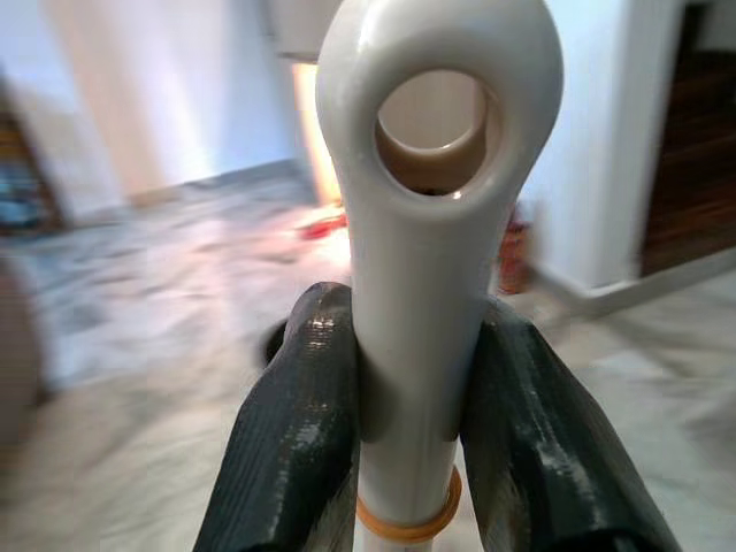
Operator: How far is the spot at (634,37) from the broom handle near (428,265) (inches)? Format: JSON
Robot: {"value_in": 45.3}
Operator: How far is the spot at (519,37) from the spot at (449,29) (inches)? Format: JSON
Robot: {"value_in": 0.4}
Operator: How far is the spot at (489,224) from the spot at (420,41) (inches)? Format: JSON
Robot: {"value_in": 1.2}
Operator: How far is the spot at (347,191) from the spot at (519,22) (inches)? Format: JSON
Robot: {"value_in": 1.4}
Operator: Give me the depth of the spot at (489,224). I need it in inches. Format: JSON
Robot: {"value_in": 2.5}
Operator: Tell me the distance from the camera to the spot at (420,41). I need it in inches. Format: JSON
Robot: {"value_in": 2.8}
